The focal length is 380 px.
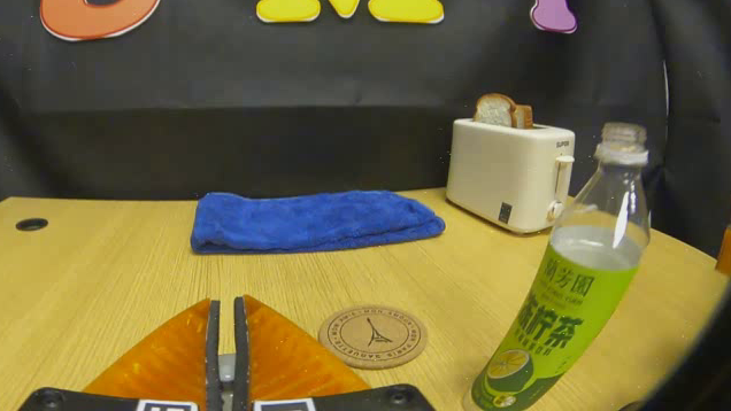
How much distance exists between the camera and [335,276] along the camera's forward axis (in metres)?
0.396

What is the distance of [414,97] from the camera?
617 millimetres

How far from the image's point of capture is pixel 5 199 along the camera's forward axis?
0.481 metres

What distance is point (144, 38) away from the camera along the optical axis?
0.480 m

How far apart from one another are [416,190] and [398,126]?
0.143m

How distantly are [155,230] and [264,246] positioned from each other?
0.173 metres

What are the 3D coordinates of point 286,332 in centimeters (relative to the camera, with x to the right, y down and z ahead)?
(-2.4, 5.1, 12.0)

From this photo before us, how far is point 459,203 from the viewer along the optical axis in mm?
616

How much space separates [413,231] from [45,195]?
2.236 feet

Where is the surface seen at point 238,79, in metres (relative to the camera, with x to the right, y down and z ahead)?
(-0.199, -0.234, 0.539)

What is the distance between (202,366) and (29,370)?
21.3cm

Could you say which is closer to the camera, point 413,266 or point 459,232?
point 413,266

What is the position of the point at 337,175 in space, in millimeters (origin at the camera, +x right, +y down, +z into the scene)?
(-49, -60, 636)

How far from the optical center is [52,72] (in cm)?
44.1

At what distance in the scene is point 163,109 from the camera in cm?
51.7

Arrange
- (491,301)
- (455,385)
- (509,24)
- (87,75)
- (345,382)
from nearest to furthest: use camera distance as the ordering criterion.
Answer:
(345,382) < (455,385) < (491,301) < (87,75) < (509,24)

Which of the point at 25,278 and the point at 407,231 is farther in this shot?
the point at 407,231

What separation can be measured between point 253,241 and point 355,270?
0.130 meters

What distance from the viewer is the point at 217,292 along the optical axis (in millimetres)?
335

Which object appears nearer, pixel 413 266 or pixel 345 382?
pixel 345 382

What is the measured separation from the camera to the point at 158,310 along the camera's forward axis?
0.934 feet

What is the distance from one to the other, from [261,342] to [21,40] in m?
0.782

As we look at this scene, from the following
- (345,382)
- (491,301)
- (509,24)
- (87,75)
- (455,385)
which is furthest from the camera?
(509,24)
